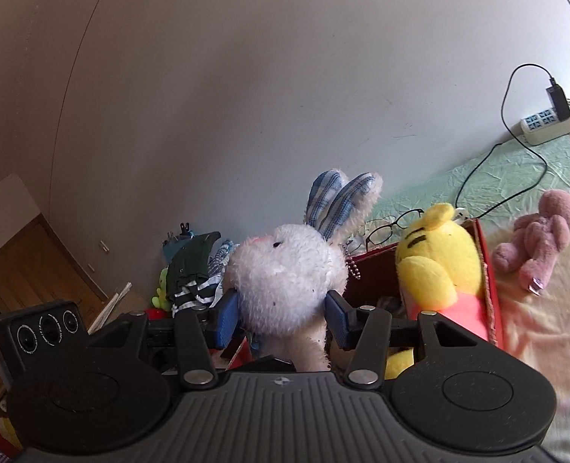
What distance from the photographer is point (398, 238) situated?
1.730ft

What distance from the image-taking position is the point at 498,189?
0.41 meters

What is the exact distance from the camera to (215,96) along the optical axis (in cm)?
70.1

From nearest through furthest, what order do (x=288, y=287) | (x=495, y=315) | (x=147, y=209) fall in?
(x=288, y=287)
(x=495, y=315)
(x=147, y=209)

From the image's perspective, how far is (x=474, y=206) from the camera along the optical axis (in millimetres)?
429

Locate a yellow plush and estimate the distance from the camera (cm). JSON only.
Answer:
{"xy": [439, 260], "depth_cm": 18.2}

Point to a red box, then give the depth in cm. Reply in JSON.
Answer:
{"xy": [488, 268], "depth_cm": 18.1}

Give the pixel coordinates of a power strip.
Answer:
(550, 123)

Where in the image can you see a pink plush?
(539, 238)

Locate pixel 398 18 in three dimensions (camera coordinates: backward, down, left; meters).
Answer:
(-0.433, -0.450, -0.242)

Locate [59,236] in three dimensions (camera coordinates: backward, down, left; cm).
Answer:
(-193.3, 6.2, 202.9)

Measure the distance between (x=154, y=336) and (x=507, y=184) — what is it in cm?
56.5

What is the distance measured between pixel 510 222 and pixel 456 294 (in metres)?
0.29

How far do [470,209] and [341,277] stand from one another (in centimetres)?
43.5

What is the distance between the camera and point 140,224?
1.20m

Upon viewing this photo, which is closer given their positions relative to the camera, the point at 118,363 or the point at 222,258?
the point at 118,363

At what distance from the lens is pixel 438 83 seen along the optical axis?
487 mm

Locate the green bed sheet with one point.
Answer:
[527, 170]

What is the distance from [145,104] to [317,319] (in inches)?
37.19

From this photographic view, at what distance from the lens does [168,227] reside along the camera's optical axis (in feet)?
3.68

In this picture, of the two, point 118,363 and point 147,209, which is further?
point 147,209

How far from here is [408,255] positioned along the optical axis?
0.654ft
